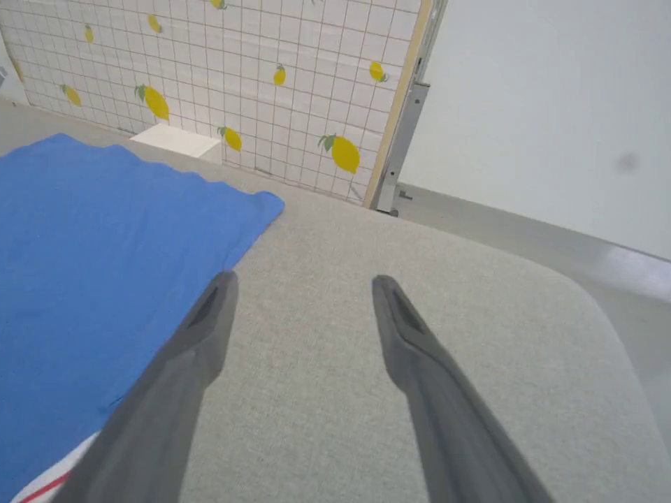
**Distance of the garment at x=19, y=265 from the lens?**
10.5 inches

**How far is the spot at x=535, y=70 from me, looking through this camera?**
34.3 inches

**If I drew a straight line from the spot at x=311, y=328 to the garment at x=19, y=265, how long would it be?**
10.4 inches

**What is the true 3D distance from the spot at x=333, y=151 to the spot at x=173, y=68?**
19.7 inches

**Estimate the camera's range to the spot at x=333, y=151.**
36.7 inches

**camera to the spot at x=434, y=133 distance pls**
40.2 inches

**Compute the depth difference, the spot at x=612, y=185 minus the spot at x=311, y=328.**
27.6 inches

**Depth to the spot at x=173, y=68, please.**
35.1 inches

